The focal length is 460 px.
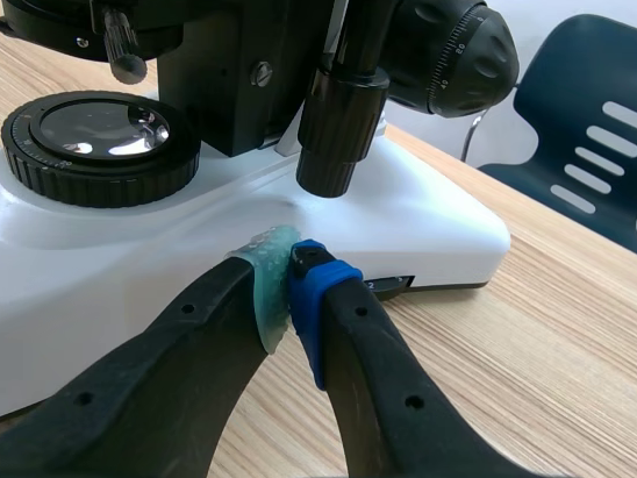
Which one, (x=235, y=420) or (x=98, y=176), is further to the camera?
(x=235, y=420)

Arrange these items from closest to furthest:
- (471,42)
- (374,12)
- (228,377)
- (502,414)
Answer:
1. (228,377)
2. (374,12)
3. (471,42)
4. (502,414)

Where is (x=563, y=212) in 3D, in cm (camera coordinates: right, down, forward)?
(55.3, -6.0, 100.7)

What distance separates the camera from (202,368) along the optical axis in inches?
3.33

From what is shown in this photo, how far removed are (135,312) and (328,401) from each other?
0.090 metres

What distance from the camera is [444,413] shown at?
0.209 feet

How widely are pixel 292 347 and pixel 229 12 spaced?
0.142 meters

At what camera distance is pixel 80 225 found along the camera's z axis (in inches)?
5.82

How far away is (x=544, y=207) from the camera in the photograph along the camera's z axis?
379 mm

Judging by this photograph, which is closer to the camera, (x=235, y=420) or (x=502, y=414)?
(x=235, y=420)

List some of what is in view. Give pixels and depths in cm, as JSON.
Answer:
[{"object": "stage knob", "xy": [341, 127], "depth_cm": 15.3}]

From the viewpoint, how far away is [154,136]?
168mm

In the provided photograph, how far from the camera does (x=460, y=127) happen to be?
110.1 cm

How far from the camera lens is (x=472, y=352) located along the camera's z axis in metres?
0.238

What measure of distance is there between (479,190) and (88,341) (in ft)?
1.048

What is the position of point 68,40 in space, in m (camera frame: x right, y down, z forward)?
(-0.069, -0.055, 0.127)

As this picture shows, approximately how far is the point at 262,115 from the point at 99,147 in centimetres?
6.6

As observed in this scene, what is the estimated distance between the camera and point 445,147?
1134 millimetres
